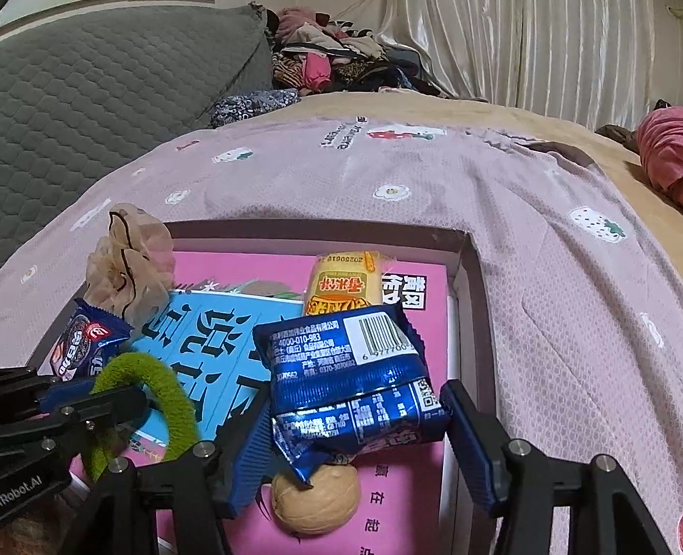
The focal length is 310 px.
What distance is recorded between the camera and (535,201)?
0.912 ft

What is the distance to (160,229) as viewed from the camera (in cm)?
20.4

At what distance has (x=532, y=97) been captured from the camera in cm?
172.4

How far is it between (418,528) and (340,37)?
2.077 metres

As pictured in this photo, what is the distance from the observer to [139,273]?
0.188 metres

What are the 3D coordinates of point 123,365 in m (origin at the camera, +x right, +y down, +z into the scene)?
(-0.115, 0.042, 0.130)

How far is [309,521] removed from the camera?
8.3 cm

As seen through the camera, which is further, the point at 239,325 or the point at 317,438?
the point at 239,325

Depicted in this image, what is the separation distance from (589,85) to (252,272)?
2.764 metres

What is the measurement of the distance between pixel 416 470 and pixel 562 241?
0.234 metres

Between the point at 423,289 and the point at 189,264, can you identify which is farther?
the point at 189,264

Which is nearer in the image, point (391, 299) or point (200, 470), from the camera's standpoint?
point (200, 470)

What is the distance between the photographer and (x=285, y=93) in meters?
1.119

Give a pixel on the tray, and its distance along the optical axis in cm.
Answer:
(462, 250), 20.3 cm

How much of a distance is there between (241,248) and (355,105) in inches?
34.08

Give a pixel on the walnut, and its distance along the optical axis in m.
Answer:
(316, 502), 0.086 m

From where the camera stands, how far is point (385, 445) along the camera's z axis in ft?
0.312

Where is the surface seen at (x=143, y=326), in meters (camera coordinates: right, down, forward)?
(-0.150, 0.033, 0.199)

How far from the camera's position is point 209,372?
0.165m
